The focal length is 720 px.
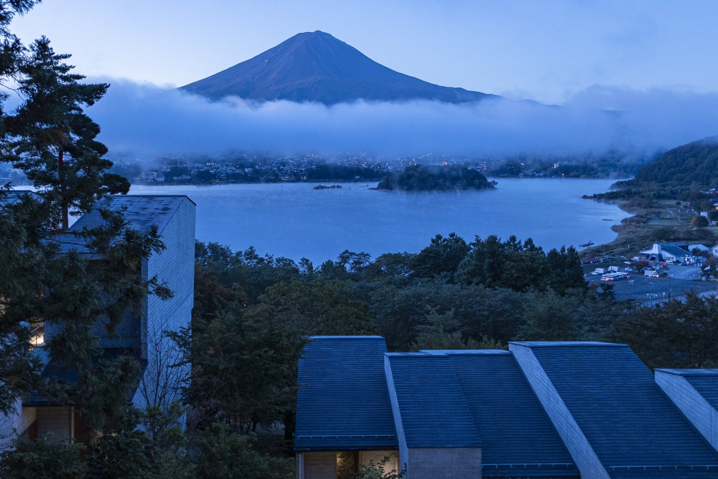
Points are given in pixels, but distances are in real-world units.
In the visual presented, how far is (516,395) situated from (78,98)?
9.34m

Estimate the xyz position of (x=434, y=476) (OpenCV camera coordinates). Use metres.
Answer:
(1.08, 3.41, 10.42)

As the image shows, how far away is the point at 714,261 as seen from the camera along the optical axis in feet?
169

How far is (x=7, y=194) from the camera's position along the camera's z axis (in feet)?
21.6

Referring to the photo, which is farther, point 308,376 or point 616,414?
point 308,376

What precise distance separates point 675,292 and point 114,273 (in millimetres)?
37426

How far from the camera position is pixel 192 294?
58.3ft

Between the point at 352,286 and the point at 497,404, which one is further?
the point at 352,286

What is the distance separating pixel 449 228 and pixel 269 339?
50.3m

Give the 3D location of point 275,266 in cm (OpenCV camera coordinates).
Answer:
(-467, 147, 3977)

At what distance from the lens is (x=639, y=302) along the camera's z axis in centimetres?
3225

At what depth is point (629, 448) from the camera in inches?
415

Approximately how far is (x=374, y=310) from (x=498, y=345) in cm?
661

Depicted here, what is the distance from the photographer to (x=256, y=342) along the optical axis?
13.6 m

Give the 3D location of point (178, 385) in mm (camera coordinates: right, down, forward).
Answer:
(-3748, 3024, 14822)

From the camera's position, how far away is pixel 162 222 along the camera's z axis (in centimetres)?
1349

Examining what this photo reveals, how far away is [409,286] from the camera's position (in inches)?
1215

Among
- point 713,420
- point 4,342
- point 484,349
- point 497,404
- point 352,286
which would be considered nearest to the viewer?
point 4,342

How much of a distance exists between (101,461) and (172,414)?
52.4 inches

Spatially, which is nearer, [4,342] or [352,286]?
[4,342]

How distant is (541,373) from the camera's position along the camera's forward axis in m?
12.8

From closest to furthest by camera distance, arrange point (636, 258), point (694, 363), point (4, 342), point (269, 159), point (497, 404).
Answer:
point (4, 342) < point (497, 404) < point (694, 363) < point (636, 258) < point (269, 159)

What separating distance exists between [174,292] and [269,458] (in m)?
7.17
